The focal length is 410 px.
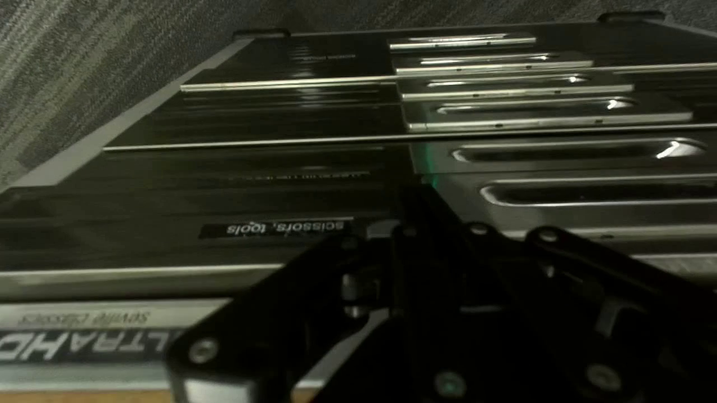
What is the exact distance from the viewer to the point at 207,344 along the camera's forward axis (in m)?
0.082
